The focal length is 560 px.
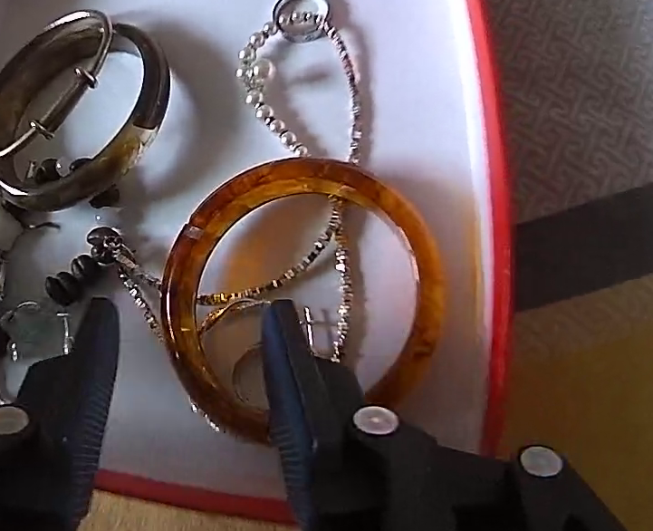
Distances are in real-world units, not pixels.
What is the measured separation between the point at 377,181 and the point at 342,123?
0.027 m

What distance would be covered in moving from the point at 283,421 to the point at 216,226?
0.232ft

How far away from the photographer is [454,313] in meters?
0.144

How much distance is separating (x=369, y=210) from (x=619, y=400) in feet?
0.282

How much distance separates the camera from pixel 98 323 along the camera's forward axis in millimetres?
103

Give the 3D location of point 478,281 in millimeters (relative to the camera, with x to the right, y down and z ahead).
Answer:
(40, 5, 143)

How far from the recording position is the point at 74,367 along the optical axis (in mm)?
89

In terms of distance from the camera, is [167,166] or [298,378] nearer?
[298,378]

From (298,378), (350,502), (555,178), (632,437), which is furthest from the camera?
(555,178)

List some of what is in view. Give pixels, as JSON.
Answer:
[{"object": "amber bangle", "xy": [300, 289]}, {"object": "silver chain", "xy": [357, 116]}]

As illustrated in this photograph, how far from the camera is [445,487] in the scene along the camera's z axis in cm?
7.3

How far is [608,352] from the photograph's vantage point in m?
0.131

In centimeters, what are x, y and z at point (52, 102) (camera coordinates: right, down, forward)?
(-10.0, -5.9, 18.2)

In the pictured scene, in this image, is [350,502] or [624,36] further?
[624,36]

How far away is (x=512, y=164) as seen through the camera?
15.0cm

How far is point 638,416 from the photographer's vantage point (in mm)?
126

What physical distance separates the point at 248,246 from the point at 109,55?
95 millimetres

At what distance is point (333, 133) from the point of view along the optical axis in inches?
6.35
